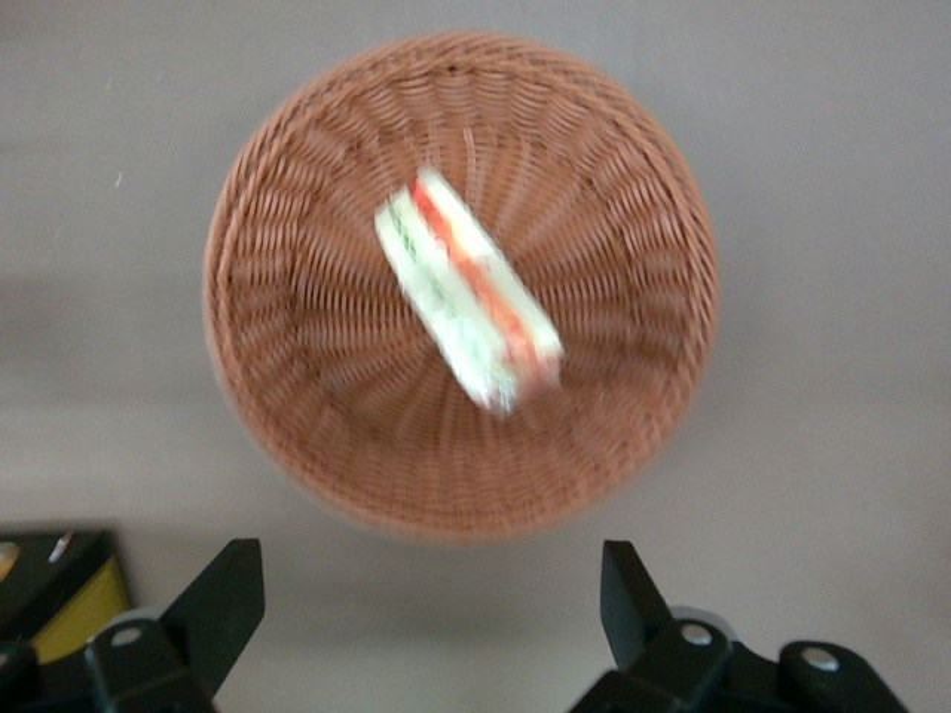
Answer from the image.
The real width of the basket is roughly 290 mm.
Measured from the camera, the farther of the basket and the sandwich is the basket.
In reality, the sandwich is 53 mm wide.
The vector from the basket located at [297, 401] to the sandwich located at [468, 290] has a length of 153 mm.
